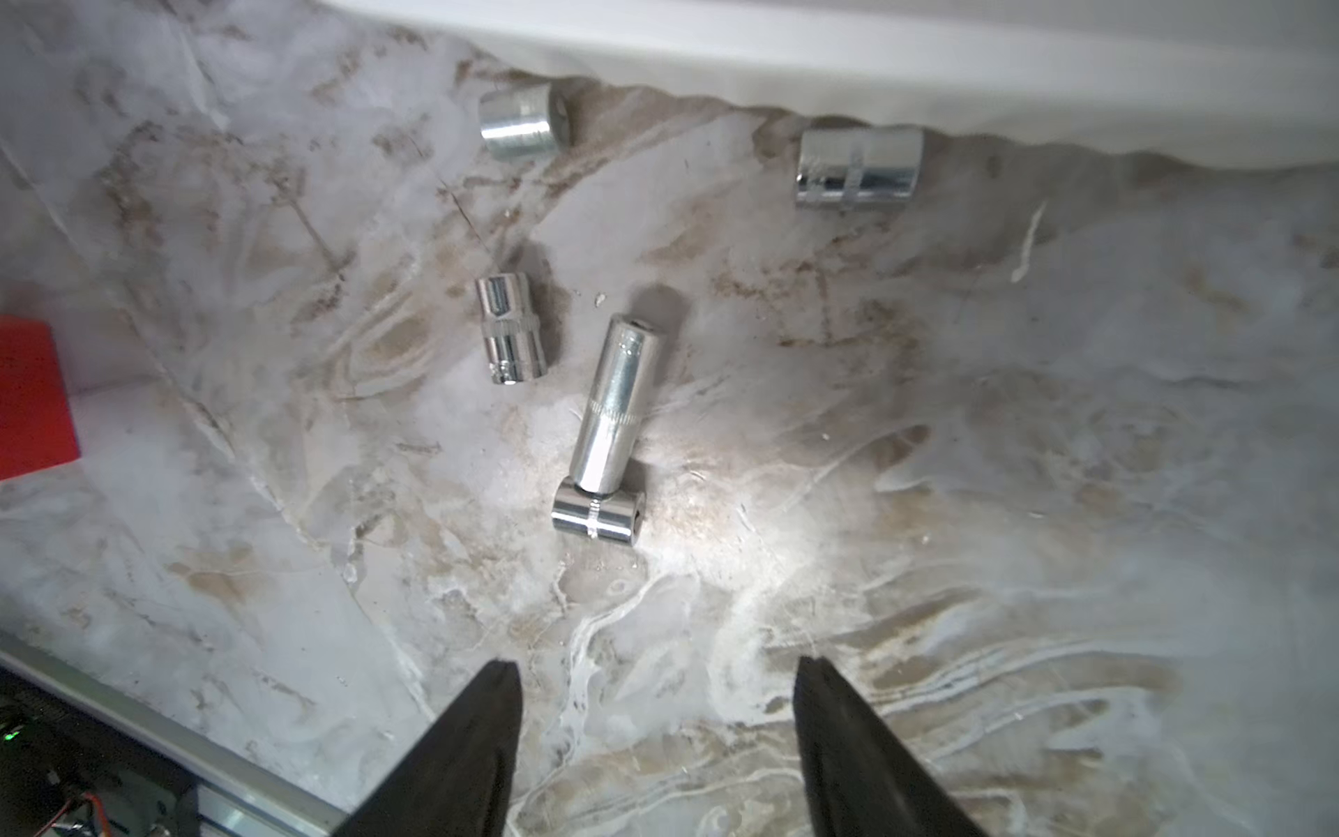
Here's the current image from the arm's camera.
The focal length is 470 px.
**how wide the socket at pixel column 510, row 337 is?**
1.6 cm

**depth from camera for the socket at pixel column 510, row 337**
13.4 cm

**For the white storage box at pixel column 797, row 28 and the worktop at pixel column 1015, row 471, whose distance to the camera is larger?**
the worktop

